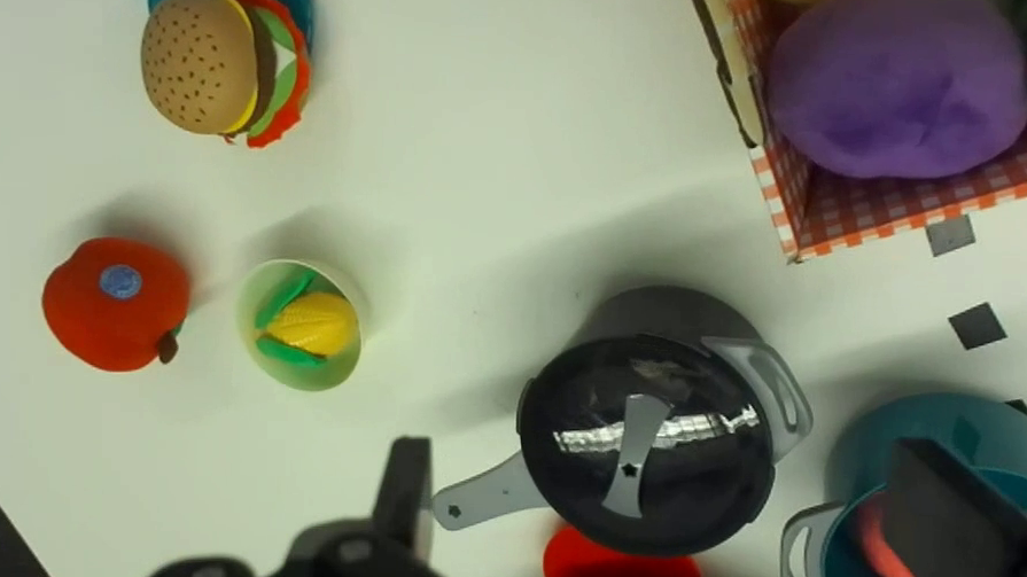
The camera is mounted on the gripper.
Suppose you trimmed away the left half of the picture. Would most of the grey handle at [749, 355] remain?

yes

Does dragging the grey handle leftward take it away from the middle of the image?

no

